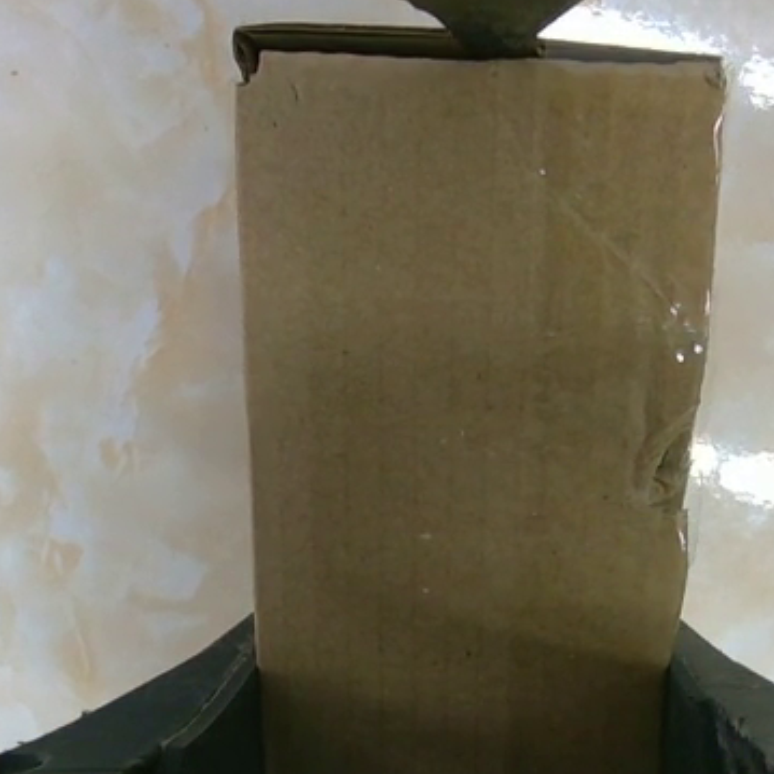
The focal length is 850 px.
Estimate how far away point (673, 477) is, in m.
0.096
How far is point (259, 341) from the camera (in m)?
0.094
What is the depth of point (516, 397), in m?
0.094
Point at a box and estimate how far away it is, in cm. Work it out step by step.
Location: (477, 240)
Edge pixels: (255, 521), (682, 521)
Span in the image = 682 − 255 = 427 px
True span ≈ 5.0 cm
Depth = focal length × true span / span in the image = 850 × 5.0 / 427 = 10.0 cm
